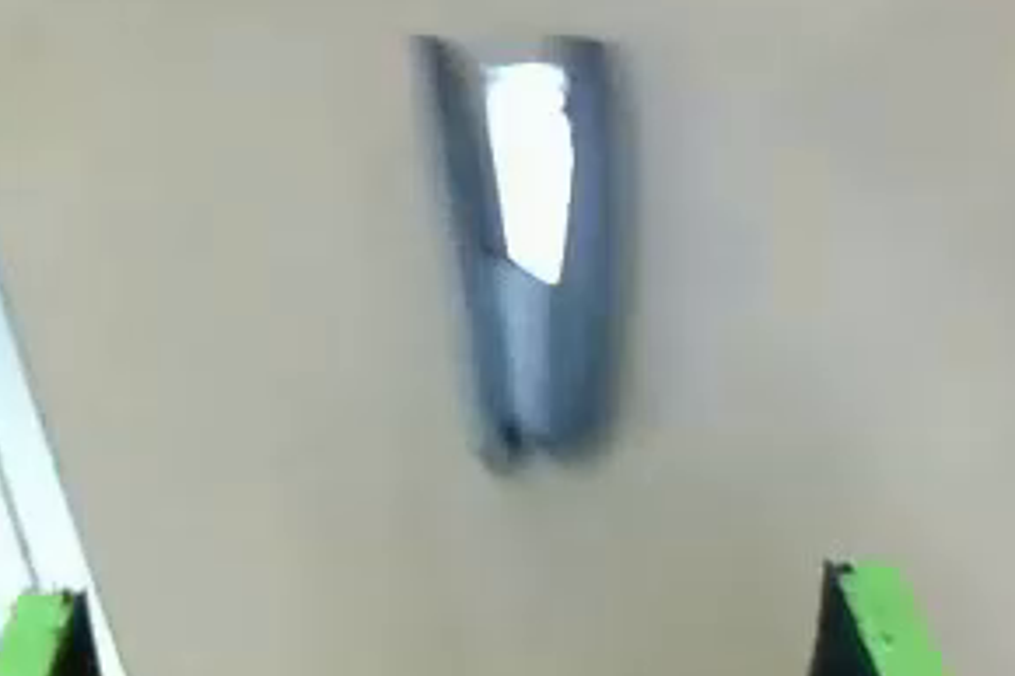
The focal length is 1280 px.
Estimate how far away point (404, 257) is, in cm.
37.8
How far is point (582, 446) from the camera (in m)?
0.334
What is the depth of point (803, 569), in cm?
33.9
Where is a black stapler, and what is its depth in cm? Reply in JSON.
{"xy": [526, 239], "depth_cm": 34.1}
